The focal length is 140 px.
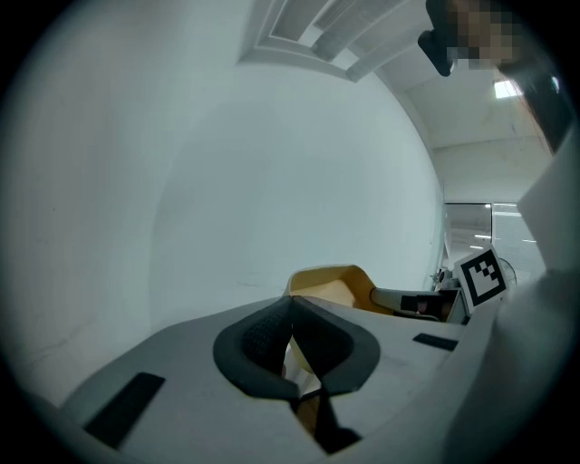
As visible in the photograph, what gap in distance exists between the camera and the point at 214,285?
0.335 metres

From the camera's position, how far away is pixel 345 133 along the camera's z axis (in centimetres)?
49.1

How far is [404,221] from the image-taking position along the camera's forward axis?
0.738m

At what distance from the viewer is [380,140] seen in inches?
24.01

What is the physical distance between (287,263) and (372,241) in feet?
1.437

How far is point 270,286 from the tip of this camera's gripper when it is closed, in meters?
0.322

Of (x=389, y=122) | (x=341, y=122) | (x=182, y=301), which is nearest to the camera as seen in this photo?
(x=182, y=301)

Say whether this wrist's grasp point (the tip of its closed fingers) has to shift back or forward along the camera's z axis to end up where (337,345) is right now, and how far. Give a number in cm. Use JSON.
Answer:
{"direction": "back", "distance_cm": 5.2}

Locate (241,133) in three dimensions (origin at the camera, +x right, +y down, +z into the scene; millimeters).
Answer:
(-139, -276, 328)

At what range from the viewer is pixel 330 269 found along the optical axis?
7.86 inches

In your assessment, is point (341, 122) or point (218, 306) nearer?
point (218, 306)

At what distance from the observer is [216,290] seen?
1.107ft

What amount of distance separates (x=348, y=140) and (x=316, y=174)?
10.39 inches

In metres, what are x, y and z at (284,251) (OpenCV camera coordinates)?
(-0.019, 0.063, 0.408)

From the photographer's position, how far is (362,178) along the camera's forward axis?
537 mm

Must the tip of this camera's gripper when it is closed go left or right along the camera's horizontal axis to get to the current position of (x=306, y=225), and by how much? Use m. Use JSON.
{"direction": "right", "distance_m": 0.044}

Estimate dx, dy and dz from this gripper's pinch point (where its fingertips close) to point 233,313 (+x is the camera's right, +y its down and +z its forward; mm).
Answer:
(-43, -3, -37)

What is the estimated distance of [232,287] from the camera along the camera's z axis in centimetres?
35.5

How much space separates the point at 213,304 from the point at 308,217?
1.284 feet

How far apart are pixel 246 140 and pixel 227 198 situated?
0.178m

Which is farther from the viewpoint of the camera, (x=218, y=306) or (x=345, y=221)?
(x=345, y=221)

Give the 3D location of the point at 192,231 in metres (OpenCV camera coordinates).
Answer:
(-0.249, 0.002, 0.305)

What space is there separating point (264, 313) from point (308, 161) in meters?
0.450

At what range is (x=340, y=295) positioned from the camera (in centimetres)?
20.2

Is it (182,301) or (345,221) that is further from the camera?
(345,221)

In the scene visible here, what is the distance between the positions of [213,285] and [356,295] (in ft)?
1.155

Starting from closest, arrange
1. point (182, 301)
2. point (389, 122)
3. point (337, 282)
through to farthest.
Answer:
point (337, 282) < point (182, 301) < point (389, 122)
